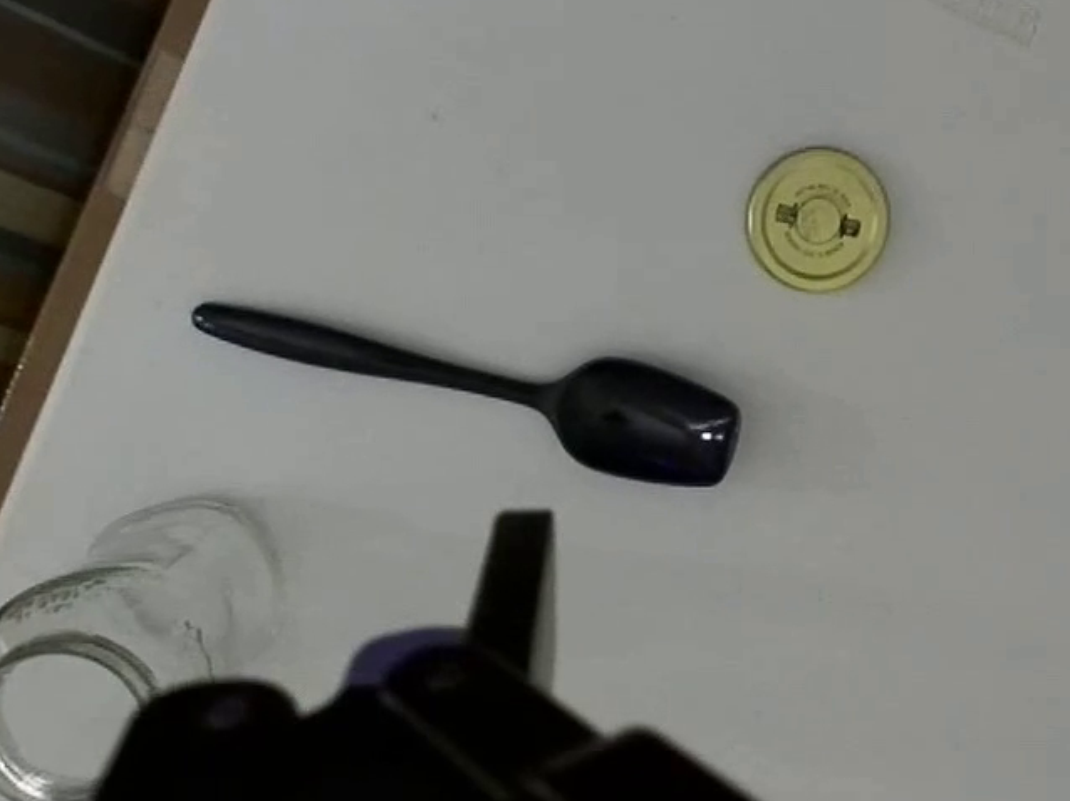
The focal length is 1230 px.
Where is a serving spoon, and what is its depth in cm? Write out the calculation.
Location: (606, 411)
Edges: (221, 303), (734, 449)
Size in the image = sqrt((734 - 221)^2 + (449 - 303)^2) = 533 px
Actual size: about 24.2 cm
Distance from the camera = focal length * actual size / size in the image = 1230 * 24.2 / 533 = 55.8 cm
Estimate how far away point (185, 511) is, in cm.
56.3
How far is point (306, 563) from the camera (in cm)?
58.1
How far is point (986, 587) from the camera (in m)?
0.62
